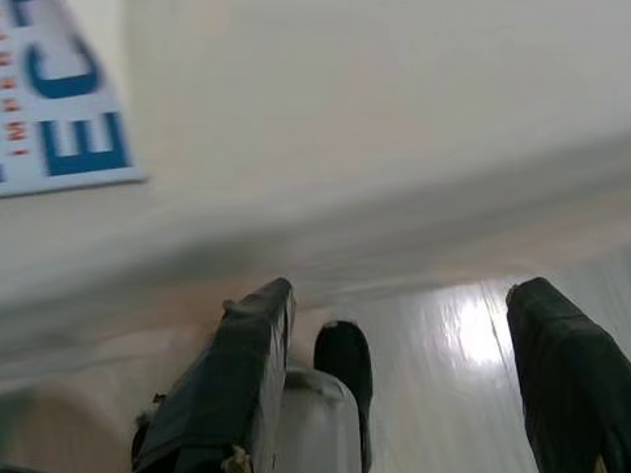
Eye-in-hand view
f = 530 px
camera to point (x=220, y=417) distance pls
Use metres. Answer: Maybe 0.067 m.
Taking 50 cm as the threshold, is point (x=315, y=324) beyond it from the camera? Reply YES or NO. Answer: YES.
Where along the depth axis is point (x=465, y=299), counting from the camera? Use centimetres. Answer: That's 68.2 cm.
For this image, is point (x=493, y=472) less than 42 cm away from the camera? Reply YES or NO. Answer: NO.
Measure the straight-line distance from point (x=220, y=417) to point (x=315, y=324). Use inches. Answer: It's about 22.5 in.
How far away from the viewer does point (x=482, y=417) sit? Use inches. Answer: Depth: 26.1 in.
